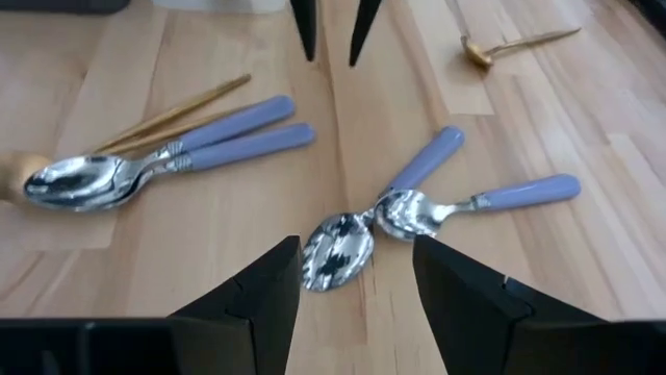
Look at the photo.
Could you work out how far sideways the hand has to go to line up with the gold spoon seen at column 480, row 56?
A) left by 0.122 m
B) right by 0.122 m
B
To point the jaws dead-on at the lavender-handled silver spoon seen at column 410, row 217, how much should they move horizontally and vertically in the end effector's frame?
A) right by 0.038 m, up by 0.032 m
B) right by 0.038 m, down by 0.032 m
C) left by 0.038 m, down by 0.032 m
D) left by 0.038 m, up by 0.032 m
B
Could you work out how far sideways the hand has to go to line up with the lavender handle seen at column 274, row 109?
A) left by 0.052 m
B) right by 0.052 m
A
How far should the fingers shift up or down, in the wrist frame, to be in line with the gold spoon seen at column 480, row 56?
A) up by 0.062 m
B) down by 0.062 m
A
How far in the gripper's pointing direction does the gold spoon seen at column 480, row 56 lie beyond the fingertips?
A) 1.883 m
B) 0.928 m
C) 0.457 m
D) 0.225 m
D
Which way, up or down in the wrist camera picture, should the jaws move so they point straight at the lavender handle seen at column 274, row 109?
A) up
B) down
A
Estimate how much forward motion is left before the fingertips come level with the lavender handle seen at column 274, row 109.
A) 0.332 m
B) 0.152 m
B
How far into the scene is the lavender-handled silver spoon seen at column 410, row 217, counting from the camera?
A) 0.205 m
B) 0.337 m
A
